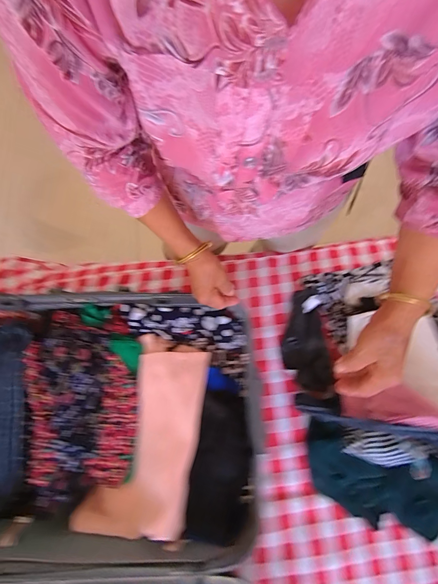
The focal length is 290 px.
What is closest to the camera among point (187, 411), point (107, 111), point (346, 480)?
point (107, 111)

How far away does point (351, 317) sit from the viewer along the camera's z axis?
0.602 m

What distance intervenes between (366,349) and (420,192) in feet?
0.595

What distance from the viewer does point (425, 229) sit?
1.026 ft

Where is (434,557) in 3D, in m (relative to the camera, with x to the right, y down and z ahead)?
(0.396, 0.489, 0.535)

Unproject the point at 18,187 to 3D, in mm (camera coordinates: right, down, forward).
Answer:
(-953, -498, 1380)

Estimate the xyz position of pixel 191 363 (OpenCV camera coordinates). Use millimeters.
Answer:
(-50, 131, 530)

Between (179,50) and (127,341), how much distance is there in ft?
1.553

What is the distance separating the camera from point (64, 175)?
1579 millimetres

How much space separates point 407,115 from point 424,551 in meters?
0.730

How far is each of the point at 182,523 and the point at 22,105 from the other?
199.1 centimetres

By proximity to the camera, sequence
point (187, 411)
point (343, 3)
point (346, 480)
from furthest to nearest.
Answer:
1. point (346, 480)
2. point (187, 411)
3. point (343, 3)

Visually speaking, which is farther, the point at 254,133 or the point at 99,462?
the point at 99,462

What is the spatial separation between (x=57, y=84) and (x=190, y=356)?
424mm

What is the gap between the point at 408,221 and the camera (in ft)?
1.087

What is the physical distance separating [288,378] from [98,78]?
1.865 feet

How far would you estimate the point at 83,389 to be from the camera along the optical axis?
51.4 cm

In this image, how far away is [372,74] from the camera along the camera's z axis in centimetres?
19.6

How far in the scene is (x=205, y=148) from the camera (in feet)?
0.831

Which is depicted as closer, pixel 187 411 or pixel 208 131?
pixel 208 131

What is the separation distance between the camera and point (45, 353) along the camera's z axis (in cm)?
52.7

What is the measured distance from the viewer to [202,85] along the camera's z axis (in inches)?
7.74

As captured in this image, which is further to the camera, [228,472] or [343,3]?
[228,472]
